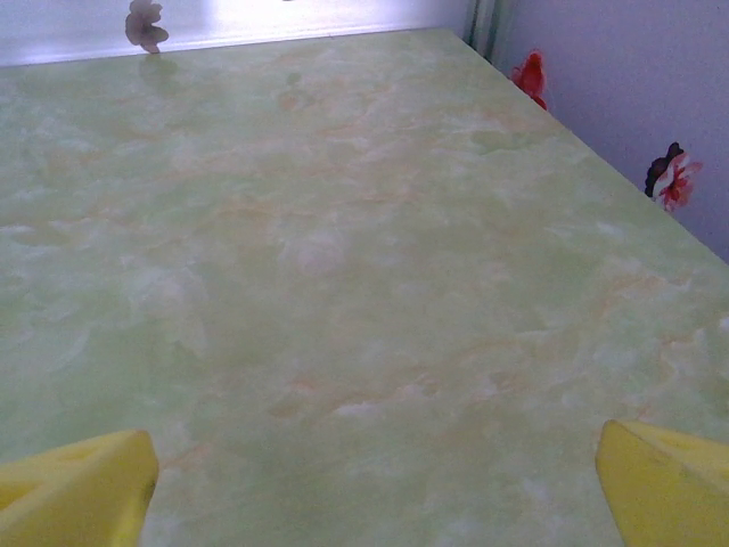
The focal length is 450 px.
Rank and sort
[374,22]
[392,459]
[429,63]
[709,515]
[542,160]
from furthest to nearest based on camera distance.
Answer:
[374,22], [429,63], [542,160], [392,459], [709,515]

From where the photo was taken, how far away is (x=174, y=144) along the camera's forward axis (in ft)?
0.941

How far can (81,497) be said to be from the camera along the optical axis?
0.074m

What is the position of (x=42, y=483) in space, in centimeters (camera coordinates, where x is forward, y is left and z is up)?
(7.1, 5.3, -3.4)

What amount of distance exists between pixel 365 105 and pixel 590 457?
270 mm

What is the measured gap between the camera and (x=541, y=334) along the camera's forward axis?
0.195 m

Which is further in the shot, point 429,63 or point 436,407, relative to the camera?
point 429,63

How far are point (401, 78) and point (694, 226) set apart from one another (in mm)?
241

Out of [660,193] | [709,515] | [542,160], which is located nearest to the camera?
[709,515]

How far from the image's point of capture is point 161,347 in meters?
0.184

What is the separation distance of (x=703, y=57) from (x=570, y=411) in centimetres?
24.4

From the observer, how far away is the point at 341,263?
0.720 ft

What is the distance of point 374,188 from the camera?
0.858 ft

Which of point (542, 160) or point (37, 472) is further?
point (542, 160)

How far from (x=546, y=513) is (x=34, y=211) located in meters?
0.282

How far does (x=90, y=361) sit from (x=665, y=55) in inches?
14.70

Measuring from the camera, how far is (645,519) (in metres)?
0.081

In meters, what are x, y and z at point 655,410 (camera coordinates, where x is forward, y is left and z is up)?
(0.172, -0.113, -0.053)

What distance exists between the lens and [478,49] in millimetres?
443

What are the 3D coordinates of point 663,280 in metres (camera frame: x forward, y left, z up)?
(0.219, -0.148, -0.003)

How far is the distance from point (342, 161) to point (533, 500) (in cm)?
21.0

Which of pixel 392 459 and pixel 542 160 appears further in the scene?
pixel 542 160

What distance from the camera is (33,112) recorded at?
30.9 centimetres
